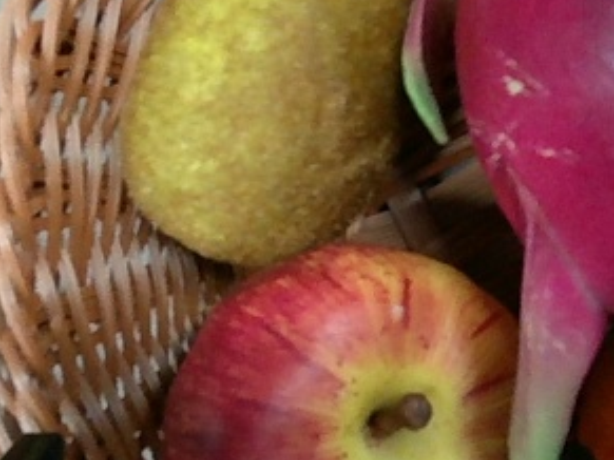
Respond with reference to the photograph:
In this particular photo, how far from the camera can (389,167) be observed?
0.561 feet

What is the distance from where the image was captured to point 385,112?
0.158 meters

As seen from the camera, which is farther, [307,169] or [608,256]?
[307,169]

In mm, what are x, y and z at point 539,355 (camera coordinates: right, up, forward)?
(34, -18, 118)

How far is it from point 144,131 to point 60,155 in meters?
0.019

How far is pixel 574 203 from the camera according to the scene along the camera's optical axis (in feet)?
0.358

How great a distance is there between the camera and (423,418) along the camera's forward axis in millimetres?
138

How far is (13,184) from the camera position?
0.508ft

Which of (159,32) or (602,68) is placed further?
(159,32)

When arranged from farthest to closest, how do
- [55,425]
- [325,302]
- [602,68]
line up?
1. [55,425]
2. [325,302]
3. [602,68]

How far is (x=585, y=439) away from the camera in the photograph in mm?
143

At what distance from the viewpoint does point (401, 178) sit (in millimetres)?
189

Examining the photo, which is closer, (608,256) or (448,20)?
(608,256)

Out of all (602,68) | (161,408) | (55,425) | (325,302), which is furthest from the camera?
(161,408)

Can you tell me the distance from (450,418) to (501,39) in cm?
6.5

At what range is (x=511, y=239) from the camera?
19.3 cm

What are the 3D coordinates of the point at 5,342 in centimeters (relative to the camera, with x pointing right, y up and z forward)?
(-5.6, -2.1, 15.8)

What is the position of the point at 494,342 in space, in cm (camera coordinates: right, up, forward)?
(3.3, -2.0, 14.2)

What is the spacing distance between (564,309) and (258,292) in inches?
2.10

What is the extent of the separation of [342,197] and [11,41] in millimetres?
69

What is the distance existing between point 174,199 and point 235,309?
2.5cm

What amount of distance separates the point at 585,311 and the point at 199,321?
10.1 centimetres

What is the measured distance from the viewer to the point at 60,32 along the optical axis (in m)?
0.154
